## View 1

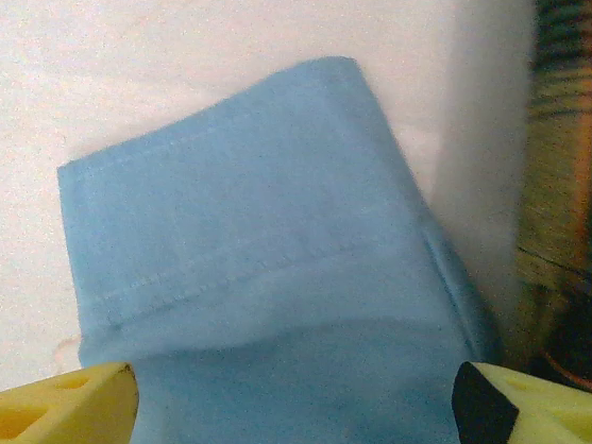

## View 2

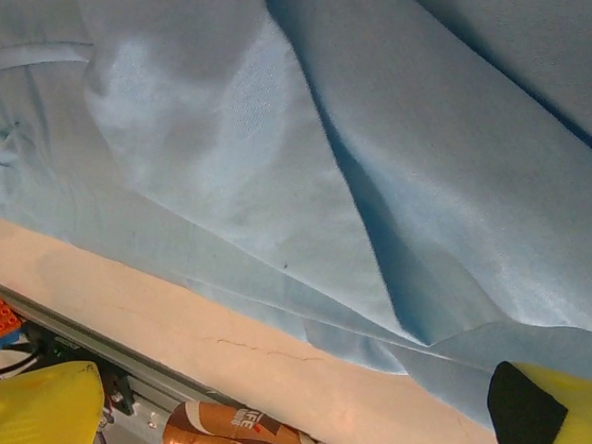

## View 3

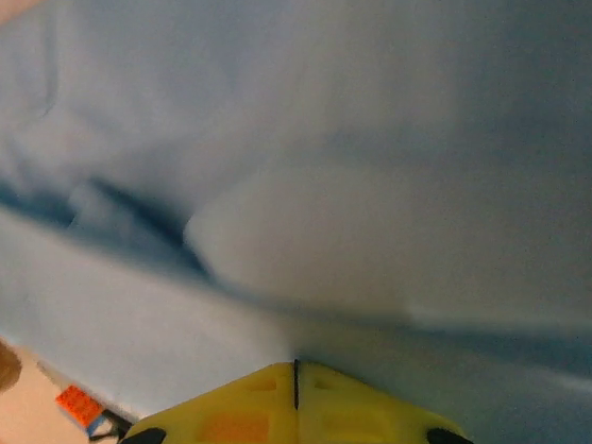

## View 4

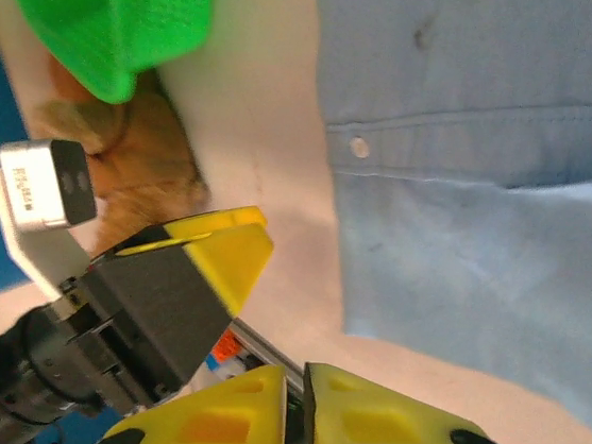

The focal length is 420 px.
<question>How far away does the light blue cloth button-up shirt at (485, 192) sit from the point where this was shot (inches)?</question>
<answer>8.3</answer>
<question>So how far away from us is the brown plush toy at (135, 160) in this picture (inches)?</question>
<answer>16.2</answer>
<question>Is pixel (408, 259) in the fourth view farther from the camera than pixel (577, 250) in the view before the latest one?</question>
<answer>Yes</answer>
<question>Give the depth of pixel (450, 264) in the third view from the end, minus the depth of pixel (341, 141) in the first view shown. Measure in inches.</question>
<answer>2.1</answer>
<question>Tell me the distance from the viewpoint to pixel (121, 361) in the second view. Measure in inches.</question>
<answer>17.4</answer>
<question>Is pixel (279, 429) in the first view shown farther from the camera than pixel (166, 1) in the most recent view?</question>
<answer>No</answer>
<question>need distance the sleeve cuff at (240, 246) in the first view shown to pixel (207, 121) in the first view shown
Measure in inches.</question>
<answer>1.5</answer>
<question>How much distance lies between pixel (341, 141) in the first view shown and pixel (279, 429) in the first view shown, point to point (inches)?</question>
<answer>3.4</answer>
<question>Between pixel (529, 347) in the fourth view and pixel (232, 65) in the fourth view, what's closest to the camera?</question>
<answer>pixel (529, 347) in the fourth view</answer>
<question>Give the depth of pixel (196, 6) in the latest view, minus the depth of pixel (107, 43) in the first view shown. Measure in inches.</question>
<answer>8.0</answer>
